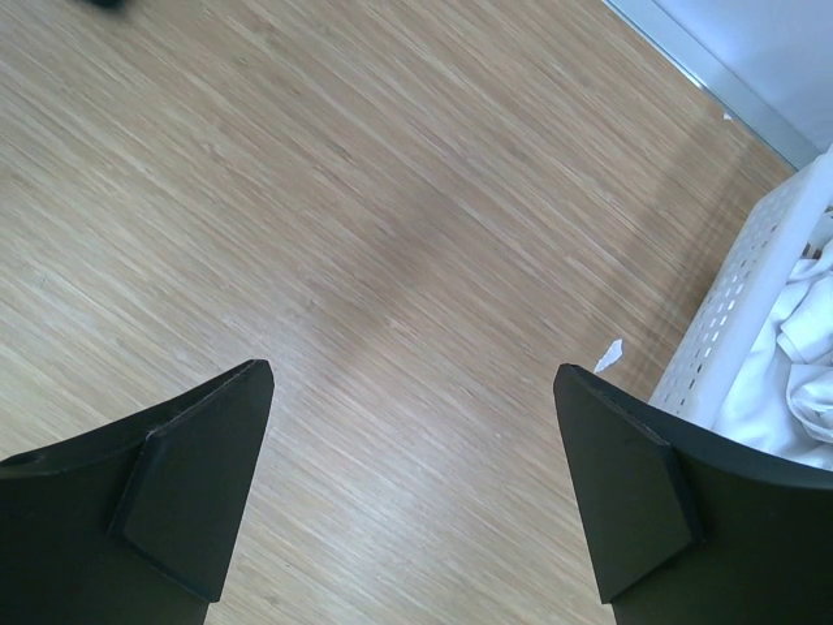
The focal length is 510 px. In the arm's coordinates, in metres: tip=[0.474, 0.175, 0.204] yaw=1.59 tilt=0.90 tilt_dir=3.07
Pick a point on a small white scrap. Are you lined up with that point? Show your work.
Small white scrap: at (614, 352)
Where the gripper would land, going straight down: (379, 344)
Offset right in the picture ≈ 0.163 m
Offset up in the picture ≈ -0.004 m
Picture right, in the arm's axes = (cos(yaw), sin(yaw)) = (cos(1.59), sin(1.59)) = (-0.019, 1.000)
Picture up, in the arm's axes = (-sin(yaw), cos(yaw)) = (-1.000, -0.019)
Move = offset right * picture right + offset up * picture up = 0.163 * (-0.019, 1.000) + (-0.004) * (-1.000, -0.019) = (0.001, 0.163) m
Target = tip + move = (0.474, 0.175) + (0.001, 0.163) = (0.475, 0.338) m
Distance to move = sqrt(0.001^2 + 0.163^2) = 0.163 m
Lined up (within 0.02 m)? 0.163 >= 0.02, so no
